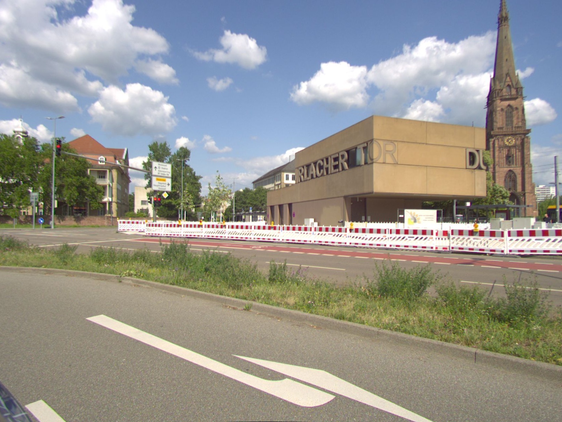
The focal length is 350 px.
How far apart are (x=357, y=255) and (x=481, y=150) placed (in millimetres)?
16163

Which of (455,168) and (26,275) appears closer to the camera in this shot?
(26,275)

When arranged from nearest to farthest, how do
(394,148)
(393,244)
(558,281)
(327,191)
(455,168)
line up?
1. (558,281)
2. (393,244)
3. (394,148)
4. (455,168)
5. (327,191)

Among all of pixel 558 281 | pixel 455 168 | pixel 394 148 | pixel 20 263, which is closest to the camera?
pixel 558 281

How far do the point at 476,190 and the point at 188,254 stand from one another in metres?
22.3

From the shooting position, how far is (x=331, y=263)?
1199cm

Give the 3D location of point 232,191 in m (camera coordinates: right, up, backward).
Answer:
(-4.59, 1.82, -32.97)

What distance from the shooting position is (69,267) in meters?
8.97

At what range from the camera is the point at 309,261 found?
1222 centimetres

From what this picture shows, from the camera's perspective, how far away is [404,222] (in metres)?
26.6

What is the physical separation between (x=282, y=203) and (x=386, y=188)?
1633 cm

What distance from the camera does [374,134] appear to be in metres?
21.8

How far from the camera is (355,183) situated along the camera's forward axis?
23.6 meters

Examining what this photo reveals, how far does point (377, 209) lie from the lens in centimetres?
2580

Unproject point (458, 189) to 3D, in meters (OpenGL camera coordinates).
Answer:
(11.85, 1.40, -23.84)

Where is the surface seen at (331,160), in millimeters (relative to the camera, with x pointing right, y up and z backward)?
(3847, 3764, -26792)

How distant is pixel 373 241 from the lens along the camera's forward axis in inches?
876

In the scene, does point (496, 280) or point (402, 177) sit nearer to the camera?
point (496, 280)

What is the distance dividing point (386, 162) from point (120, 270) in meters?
17.9

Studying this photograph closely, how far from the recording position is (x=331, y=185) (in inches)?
1050

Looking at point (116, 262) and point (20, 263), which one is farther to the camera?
point (20, 263)

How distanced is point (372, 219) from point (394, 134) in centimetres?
632

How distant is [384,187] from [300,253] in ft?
31.0
